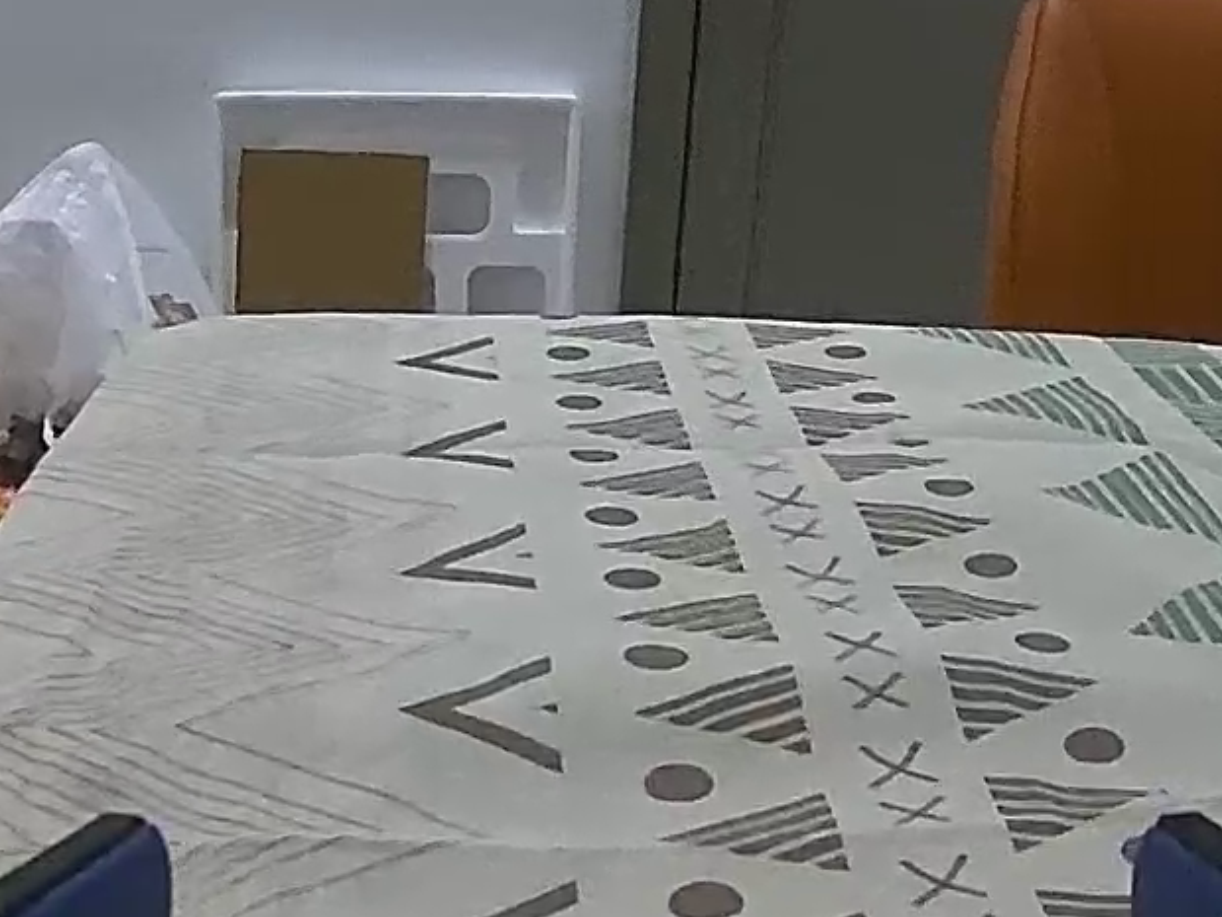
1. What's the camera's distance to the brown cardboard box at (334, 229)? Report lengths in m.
1.797
